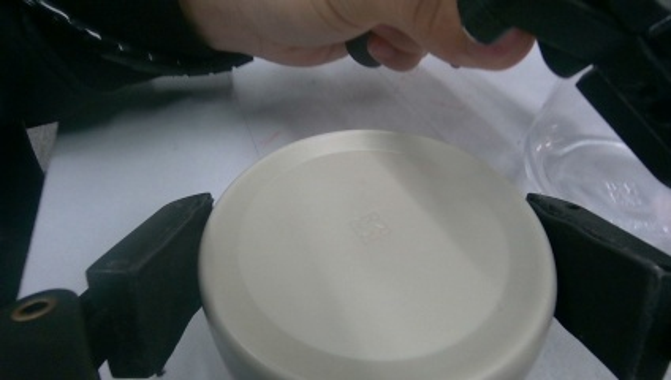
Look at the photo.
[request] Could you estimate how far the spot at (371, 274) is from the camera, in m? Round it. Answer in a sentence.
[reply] The distance between the lens and the spot at (371, 274) is 0.07 metres.
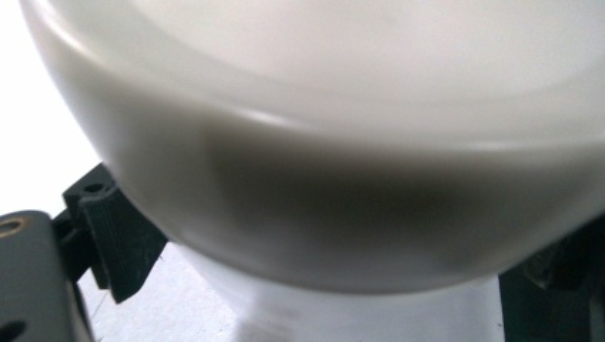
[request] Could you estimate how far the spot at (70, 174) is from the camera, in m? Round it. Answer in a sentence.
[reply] The distance between the lens and the spot at (70, 174) is 0.19 metres.
